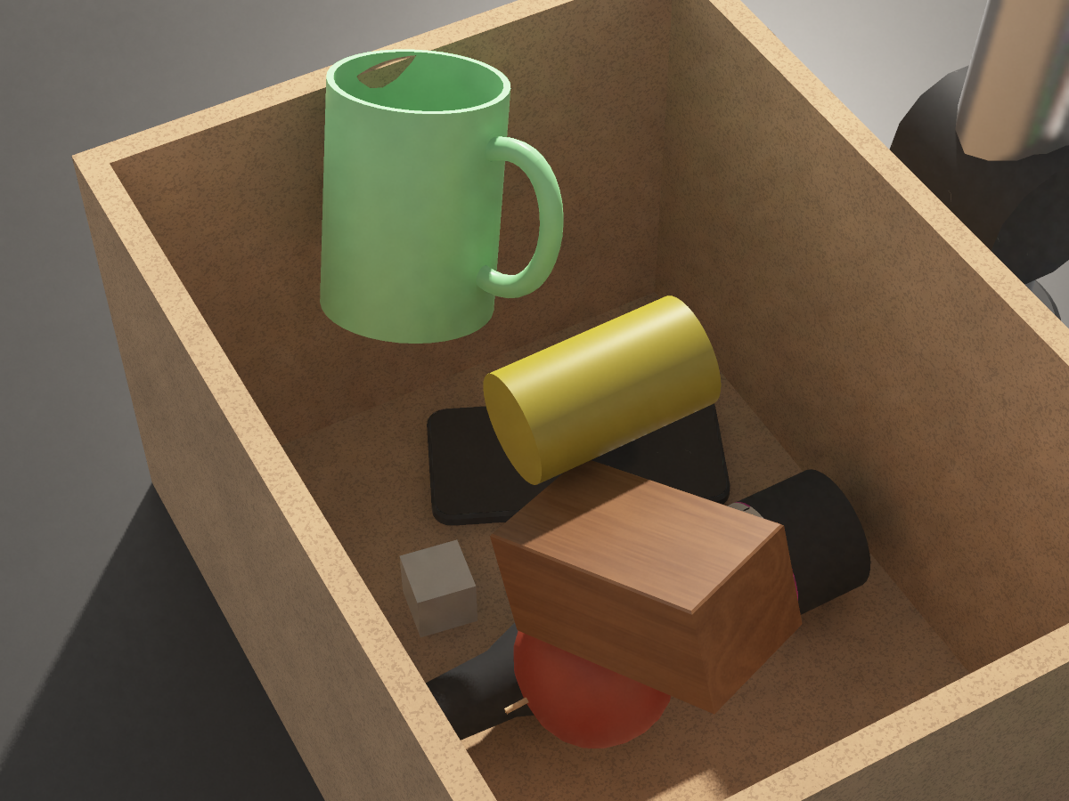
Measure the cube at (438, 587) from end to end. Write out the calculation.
Physical span ≈ 3.9 cm
Edge pixels: (427, 548), (451, 628)
Span in pixels = √((451 − 427)² + (628 − 548)²) = 84 px
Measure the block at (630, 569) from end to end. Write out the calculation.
Physical span ≈ 11.7 cm
Edge pixels: (510, 518), (789, 637)
Span in pixels = √((789 − 510)² + (637 − 518)²) = 303 px
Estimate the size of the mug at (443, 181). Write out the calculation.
Physical span ≈ 12.7 cm
Edge pixels: (439, 341), (447, 54)
Span in pixels = √((447 − 439)² + (341 − 54)²) = 287 px
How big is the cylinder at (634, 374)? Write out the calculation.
Physical span ≈ 9.3 cm
Edge pixels: (497, 435), (709, 341)
Span in pixels = √((709 − 497)² + (435 − 341)²) = 232 px
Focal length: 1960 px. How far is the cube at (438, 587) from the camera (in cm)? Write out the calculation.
Distance from the camera = focal length × physical span / span in pixels = 1960 × 3.9 / 84 = 91.0 cm
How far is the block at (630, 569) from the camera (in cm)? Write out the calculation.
Distance from the camera = focal length × physical span / span in pixels = 1960 × 11.7 / 303 = 75.7 cm
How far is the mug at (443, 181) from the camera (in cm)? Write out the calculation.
Distance from the camera = focal length × physical span / span in pixels = 1960 × 12.7 / 287 = 86.7 cm
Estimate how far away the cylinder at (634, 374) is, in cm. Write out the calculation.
Distance from the camera = focal length × physical span / span in pixels = 1960 × 9.3 / 232 = 78.6 cm
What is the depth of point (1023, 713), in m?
0.666
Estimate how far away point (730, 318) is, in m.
0.992
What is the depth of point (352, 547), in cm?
95.5
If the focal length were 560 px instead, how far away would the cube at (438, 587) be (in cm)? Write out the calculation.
Distance from the camera = focal length × physical span / span in pixels = 560 × 3.9 / 84 = 26.0 cm
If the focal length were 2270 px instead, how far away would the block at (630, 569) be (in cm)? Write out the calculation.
Distance from the camera = focal length × physical span / span in pixels = 2270 × 11.7 / 303 = 87.7 cm
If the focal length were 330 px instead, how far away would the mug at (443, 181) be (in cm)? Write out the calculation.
Distance from the camera = focal length × physical span / span in pixels = 330 × 12.7 / 287 = 14.6 cm
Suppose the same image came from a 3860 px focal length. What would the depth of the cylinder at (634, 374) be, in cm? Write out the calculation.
Distance from the camera = focal length × physical span / span in pixels = 3860 × 9.3 / 232 = 154.7 cm
